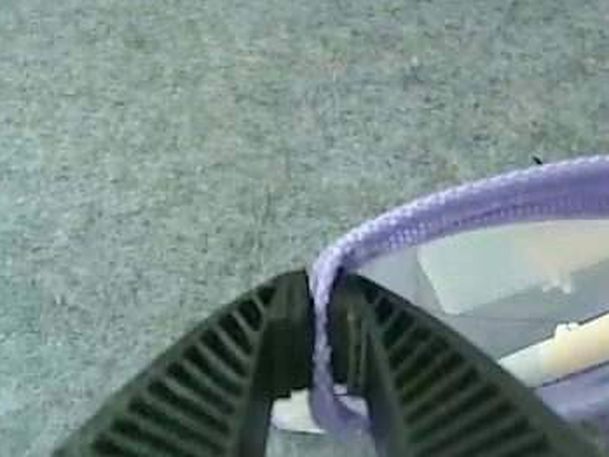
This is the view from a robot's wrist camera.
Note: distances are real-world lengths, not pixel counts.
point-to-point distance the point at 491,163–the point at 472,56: 2.6 inches.
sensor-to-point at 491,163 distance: 14.4 inches.
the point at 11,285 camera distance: 13.8 inches.
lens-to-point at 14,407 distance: 12.9 inches.
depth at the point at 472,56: 15.7 inches.
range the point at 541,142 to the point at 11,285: 9.7 inches.
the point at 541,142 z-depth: 14.6 inches.
